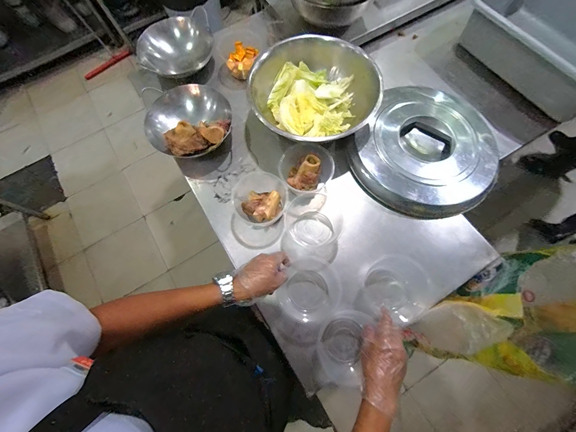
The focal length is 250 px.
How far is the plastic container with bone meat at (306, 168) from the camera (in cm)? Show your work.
Edges: (278, 168), (334, 168)
Real span ≈ 15.8 cm
Apparent span = 334 - 278 = 56 px
Distance from the camera = focal length × real span / apparent span = 250 × 15.8 / 56 = 70.5 cm
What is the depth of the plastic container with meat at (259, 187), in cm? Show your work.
Edges: (259, 170), (259, 226)
Real span ≈ 16.0 cm
Apparent span = 226 - 170 = 56 px
Distance from the camera = focal length × real span / apparent span = 250 × 16.0 / 56 = 71.4 cm
